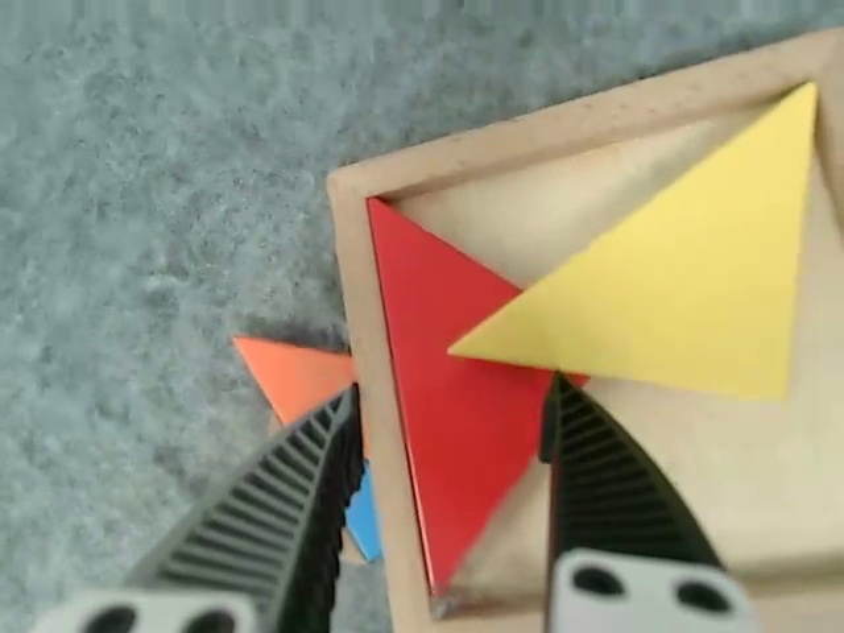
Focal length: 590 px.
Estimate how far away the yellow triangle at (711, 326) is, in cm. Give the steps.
Real span ≈ 5.1 cm
Opposite edges: (629, 215), (765, 399)
Apparent span = √((765 − 629)² + (399 − 215)²) = 229 px
Distance from the camera = focal length × real span / apparent span = 590 × 5.1 / 229 = 13.1 cm
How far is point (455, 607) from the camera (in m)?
0.150
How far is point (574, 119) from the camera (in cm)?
14.6
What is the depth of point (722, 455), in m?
0.143
